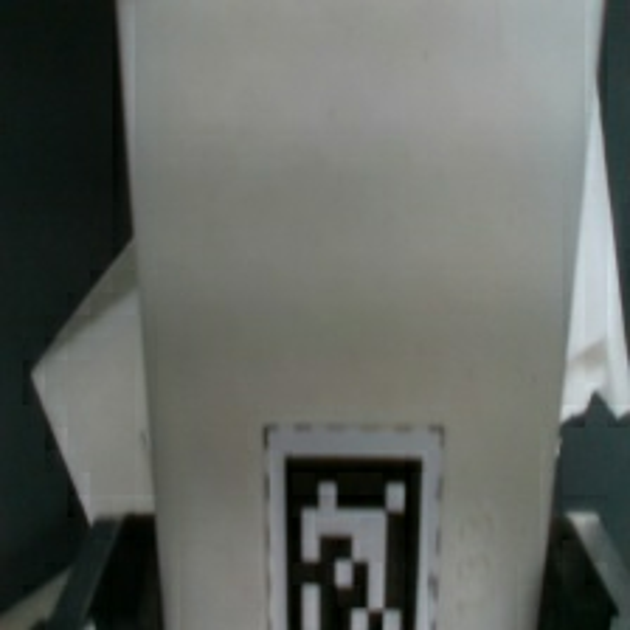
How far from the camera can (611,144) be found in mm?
228

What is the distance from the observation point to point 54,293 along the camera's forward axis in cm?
23.7

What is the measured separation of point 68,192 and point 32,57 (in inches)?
1.53

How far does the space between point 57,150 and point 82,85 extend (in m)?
0.02

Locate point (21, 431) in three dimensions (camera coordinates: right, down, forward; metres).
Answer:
(-0.169, 0.039, 0.252)

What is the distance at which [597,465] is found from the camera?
257 mm

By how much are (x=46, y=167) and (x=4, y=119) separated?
23mm

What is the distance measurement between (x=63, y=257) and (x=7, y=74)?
0.06m

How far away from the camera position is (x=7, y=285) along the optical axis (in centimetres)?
23.6

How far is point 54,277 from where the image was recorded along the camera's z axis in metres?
0.23

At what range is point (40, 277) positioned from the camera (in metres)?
0.23

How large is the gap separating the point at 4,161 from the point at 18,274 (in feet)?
0.11

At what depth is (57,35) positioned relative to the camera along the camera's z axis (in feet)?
0.70

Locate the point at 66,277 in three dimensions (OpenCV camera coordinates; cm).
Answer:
(-13.4, -1.0, 23.5)

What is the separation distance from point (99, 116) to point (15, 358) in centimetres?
9.3

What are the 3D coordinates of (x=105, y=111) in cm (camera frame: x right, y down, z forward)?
(-10.6, -5.5, 22.0)

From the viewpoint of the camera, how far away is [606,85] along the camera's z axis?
0.22 m

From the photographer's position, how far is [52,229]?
0.23 m
